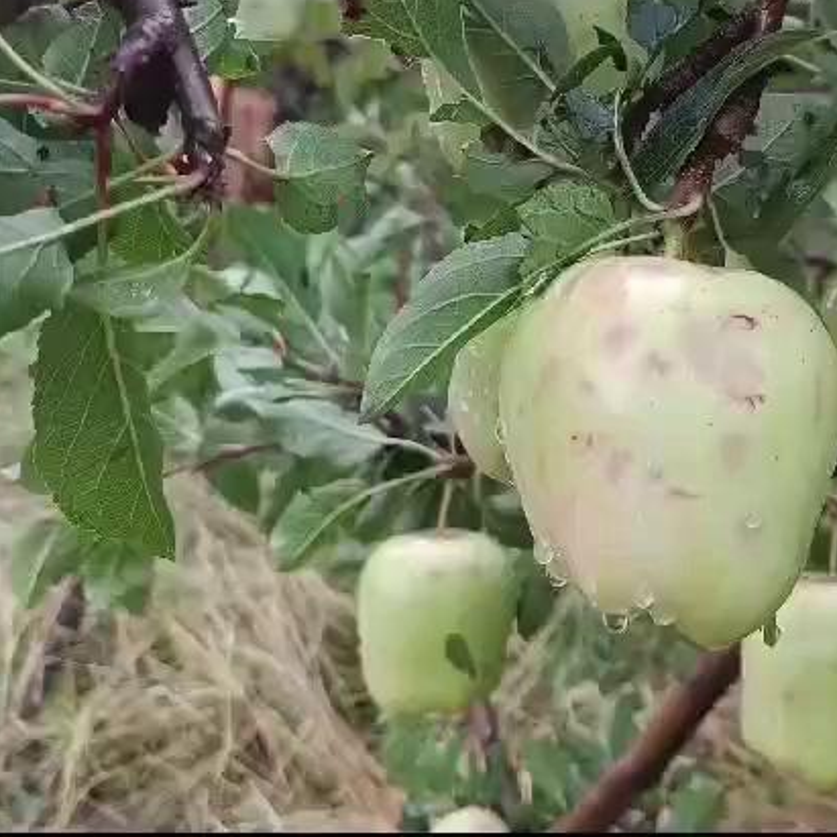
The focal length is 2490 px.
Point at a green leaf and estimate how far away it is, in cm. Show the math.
Position in the image: (100, 430)
Opposite edges: (66, 306), (133, 546)
Apparent size = sqrt((133 - 66)^2 + (546 - 306)^2) = 249 px
True size ≈ 5.8 cm
Depth = focal length * true size / apparent size = 2490 * 5.8 / 249 = 58.0 cm
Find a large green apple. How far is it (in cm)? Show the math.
Position in the image: (675, 436)
Opposite edges: (622, 257), (728, 640)
Apparent size = sqrt((728 - 622)^2 + (640 - 257)^2) = 397 px
True size ≈ 8.6 cm
Depth = focal length * true size / apparent size = 2490 * 8.6 / 397 = 53.9 cm
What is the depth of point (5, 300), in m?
0.528
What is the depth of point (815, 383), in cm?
55.1
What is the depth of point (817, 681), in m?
0.827
